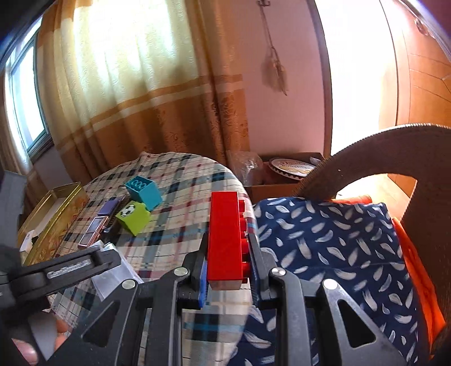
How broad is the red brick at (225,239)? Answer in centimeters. From the image, the width of the red brick at (225,239) is estimated at 2.3 cm.
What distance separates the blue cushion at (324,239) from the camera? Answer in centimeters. From where the picture was taken, the blue cushion at (324,239) is about 22.4 cm away.
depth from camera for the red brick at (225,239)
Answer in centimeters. The camera is separated from the red brick at (225,239) by 9.9 cm.
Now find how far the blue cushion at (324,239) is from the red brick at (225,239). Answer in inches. The red brick at (225,239) and the blue cushion at (324,239) sit about 7.8 in from each other.
